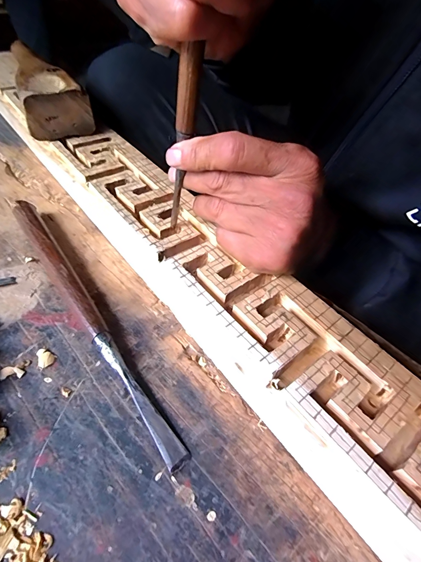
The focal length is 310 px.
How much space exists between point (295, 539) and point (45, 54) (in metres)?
2.084

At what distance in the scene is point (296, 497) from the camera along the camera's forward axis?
0.168 metres

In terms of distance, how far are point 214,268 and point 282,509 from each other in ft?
0.490

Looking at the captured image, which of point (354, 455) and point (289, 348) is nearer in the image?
point (354, 455)

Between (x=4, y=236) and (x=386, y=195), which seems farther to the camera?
(x=4, y=236)

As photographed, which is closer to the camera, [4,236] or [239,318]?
[239,318]

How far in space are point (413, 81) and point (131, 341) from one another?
0.792ft

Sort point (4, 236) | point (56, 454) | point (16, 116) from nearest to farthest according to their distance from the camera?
point (56, 454)
point (4, 236)
point (16, 116)

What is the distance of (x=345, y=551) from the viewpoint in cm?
15.5

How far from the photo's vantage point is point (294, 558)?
0.152 m

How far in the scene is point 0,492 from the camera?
16.1 cm

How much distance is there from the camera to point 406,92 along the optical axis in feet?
0.630

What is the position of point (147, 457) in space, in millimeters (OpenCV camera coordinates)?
(-35, 99, 176)

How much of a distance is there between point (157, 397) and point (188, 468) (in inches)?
1.73

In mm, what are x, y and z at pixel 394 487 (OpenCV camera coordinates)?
(86, 97, 147)

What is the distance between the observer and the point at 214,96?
1.279 feet

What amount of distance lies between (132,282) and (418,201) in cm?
21.1

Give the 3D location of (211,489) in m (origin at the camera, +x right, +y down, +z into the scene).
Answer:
(0.000, 0.112, 0.169)

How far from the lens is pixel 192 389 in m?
0.203

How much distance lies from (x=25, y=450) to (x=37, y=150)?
315 mm

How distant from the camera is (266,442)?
18.5 cm

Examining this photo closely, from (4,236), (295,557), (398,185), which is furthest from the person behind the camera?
(4,236)

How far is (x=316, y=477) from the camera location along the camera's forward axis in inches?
6.63
